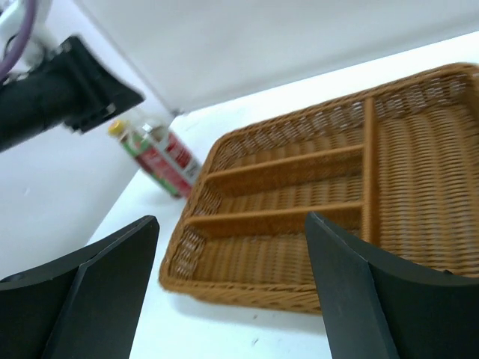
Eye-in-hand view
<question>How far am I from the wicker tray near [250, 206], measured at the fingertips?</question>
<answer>12 inches</answer>
